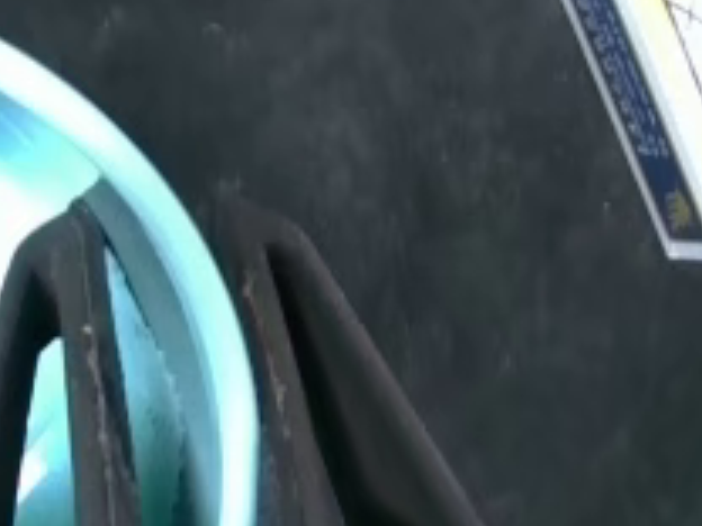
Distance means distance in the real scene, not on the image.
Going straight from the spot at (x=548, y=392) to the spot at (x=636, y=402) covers 2.1 cm.
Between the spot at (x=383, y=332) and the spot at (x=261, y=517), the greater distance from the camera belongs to the spot at (x=383, y=332).
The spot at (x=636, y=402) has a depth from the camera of 23.5 cm.
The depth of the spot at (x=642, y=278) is 23.3 cm.
